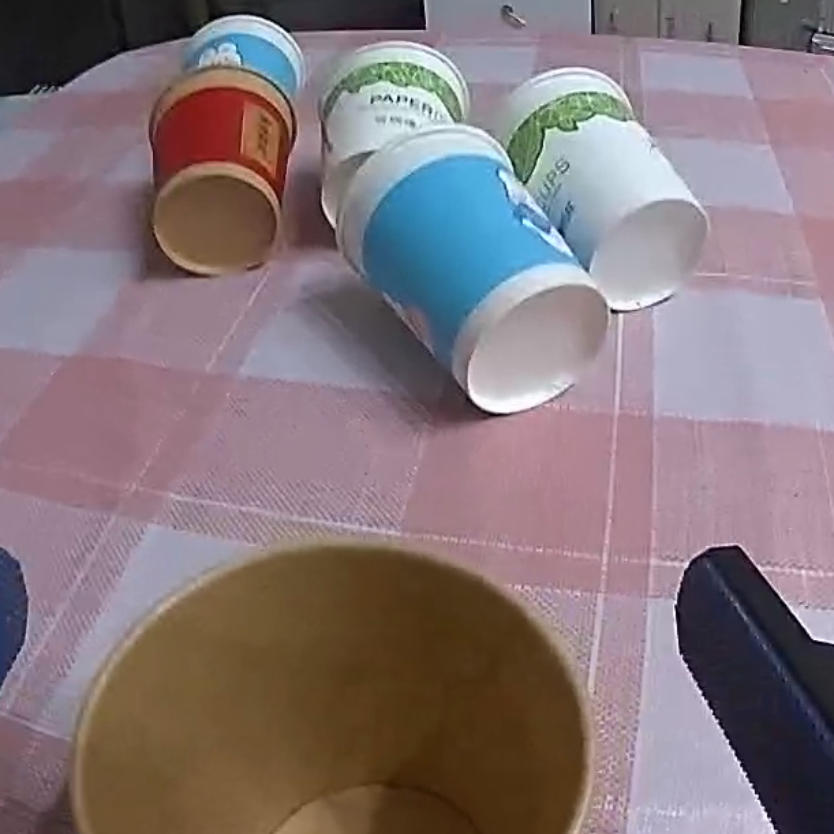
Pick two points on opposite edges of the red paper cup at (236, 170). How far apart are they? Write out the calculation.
Actual span ≈ 5.7 cm
Endpoints: (153, 170), (285, 170)
Span in pixels = 285 − 153 = 132 px
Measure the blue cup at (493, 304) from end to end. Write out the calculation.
Actual span ≈ 10.3 cm
Endpoints: (384, 146), (556, 394)
Span in pixels = √((556 − 384)² + (394 − 146)²) = 302 px
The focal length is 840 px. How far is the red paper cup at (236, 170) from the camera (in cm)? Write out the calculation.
Depth = focal length × actual span ÷ span in pixels = 840 × 5.7 ÷ 132 = 36.3 cm
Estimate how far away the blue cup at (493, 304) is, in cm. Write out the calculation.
Depth = focal length × actual span ÷ span in pixels = 840 × 10.3 ÷ 302 = 28.6 cm
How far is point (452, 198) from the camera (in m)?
0.268
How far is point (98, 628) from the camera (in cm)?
21.8
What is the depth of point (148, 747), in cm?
12.0
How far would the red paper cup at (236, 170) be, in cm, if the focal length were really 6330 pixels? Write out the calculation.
Depth = focal length × actual span ÷ span in pixels = 6330 × 5.7 ÷ 132 = 273.3 cm
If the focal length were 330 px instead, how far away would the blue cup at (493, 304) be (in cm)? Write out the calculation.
Depth = focal length × actual span ÷ span in pixels = 330 × 10.3 ÷ 302 = 11.3 cm
